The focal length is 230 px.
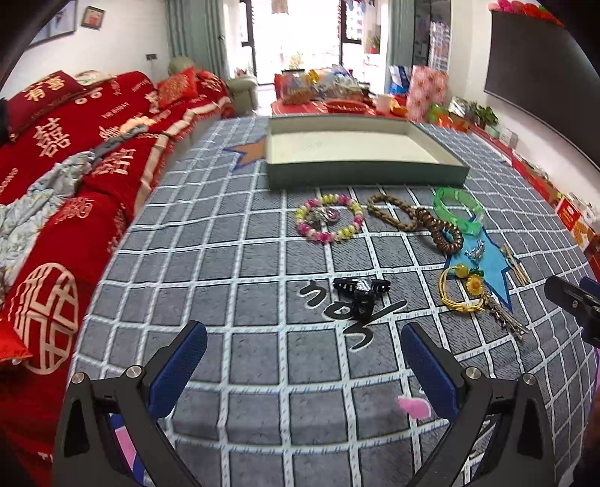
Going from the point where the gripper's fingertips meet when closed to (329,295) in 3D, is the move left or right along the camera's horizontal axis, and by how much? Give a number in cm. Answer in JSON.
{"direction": "right", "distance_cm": 2.0}

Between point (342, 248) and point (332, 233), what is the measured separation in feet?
0.056

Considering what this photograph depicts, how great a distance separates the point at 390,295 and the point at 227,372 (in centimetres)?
13.2

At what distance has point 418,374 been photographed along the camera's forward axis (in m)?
0.080

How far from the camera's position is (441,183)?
0.276 metres

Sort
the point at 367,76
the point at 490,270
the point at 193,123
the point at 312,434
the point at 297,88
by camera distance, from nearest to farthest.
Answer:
the point at 312,434 < the point at 490,270 < the point at 297,88 < the point at 193,123 < the point at 367,76

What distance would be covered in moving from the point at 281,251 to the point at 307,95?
47.33 inches

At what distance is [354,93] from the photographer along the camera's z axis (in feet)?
3.220

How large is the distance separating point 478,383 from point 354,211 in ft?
0.654

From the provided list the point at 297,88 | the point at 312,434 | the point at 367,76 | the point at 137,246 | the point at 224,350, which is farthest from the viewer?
the point at 367,76

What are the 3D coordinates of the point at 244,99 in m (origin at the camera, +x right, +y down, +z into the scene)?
(-0.620, -1.678, 2.001)

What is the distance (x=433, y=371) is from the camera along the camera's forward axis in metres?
0.069

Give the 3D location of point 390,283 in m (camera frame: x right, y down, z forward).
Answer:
(0.066, 0.020, 0.165)

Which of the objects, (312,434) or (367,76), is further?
(367,76)

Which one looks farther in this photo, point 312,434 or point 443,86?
point 443,86

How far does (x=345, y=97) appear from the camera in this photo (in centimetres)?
102.3

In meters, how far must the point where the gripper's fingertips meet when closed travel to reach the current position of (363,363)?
0.054

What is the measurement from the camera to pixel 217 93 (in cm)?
160.1

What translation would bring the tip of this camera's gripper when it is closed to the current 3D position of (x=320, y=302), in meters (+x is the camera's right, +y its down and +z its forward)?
(0.013, -0.001, 0.039)

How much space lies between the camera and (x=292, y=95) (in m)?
1.008

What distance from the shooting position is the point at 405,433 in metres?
0.101

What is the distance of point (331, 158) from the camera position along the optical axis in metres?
0.314

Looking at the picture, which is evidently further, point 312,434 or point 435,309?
point 435,309

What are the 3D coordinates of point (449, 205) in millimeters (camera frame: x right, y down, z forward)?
(186, -64, 247)

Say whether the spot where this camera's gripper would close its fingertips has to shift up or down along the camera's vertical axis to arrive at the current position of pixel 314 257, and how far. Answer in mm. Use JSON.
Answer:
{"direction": "up", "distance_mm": 34}

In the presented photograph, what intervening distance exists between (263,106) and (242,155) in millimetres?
2995

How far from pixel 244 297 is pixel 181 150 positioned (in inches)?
51.47
